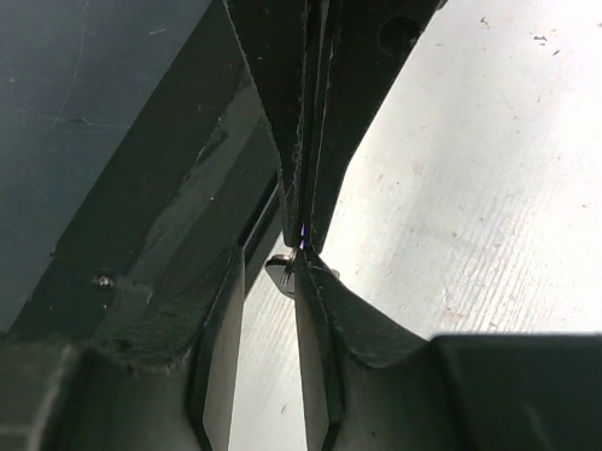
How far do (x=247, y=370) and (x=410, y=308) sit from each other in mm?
113

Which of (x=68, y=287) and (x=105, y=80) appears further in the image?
(x=105, y=80)

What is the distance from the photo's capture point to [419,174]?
1.103 ft

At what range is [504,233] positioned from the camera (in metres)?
0.315

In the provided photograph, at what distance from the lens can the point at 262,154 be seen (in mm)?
359

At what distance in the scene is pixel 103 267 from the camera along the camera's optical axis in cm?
35.0

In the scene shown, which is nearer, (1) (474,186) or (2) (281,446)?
(2) (281,446)

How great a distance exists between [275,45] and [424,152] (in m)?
0.260

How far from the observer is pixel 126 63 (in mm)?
408

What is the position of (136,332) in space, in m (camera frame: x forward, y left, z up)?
(0.083, 0.029, -0.019)

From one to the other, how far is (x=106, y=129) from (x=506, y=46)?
32.4 centimetres

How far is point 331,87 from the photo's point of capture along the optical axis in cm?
10.5

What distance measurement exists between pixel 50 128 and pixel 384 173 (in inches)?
11.33

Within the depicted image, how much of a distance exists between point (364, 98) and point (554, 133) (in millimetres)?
276

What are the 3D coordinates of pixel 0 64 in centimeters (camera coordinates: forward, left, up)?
(43.3, 28.9, 15.5)

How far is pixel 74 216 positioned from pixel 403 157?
0.846 ft

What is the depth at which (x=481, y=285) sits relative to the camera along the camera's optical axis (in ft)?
1.008

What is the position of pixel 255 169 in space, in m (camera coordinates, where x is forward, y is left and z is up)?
(0.357, 0.035, 0.042)

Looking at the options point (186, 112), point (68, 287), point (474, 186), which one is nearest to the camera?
point (474, 186)

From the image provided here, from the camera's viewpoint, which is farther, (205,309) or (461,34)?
(461,34)

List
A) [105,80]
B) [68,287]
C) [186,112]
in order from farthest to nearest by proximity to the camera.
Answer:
[105,80]
[186,112]
[68,287]

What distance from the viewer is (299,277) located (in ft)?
0.415

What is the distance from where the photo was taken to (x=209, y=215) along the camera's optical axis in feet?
1.150
